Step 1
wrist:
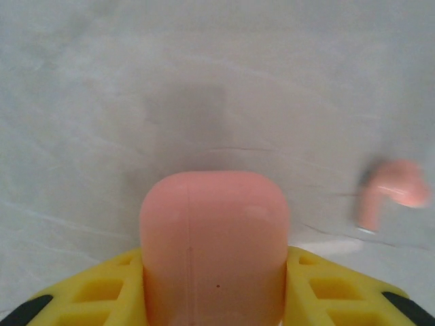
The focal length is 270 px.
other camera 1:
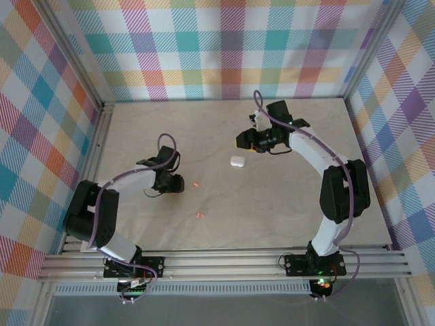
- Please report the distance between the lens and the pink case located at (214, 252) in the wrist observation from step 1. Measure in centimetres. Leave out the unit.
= 7.0
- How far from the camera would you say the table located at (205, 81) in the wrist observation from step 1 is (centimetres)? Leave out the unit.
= 9.9
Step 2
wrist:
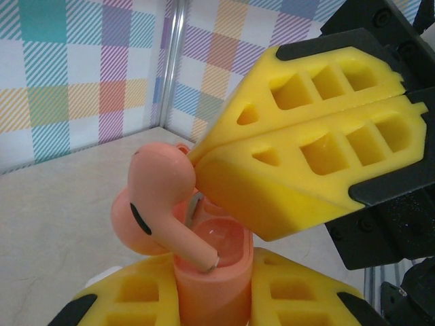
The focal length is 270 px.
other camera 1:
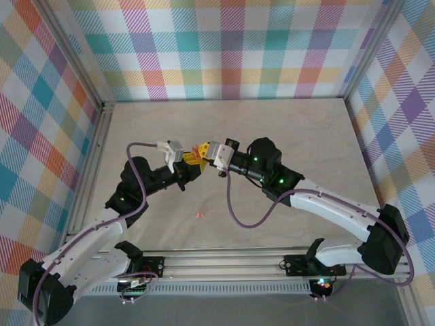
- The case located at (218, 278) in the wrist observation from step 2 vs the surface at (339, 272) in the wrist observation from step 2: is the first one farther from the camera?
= no
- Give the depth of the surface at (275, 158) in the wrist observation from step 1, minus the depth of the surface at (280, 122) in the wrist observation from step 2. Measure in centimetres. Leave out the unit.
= 4.2
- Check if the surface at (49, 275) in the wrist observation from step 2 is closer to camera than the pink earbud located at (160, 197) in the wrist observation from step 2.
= no
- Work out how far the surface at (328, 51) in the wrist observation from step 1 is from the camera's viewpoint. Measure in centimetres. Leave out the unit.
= 10.1
